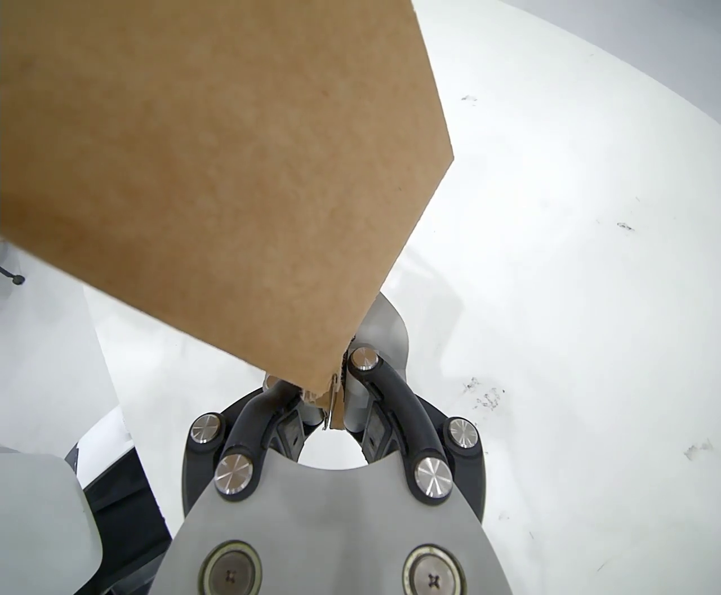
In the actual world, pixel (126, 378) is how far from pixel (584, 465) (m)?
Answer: approx. 0.391 meters
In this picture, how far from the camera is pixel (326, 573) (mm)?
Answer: approx. 47 millimeters
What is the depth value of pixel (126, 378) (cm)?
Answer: approx. 27.4 centimeters
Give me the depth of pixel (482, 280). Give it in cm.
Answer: approx. 20.6 centimeters
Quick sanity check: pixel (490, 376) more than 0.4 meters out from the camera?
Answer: no
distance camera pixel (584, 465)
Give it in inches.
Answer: approx. 6.3 inches
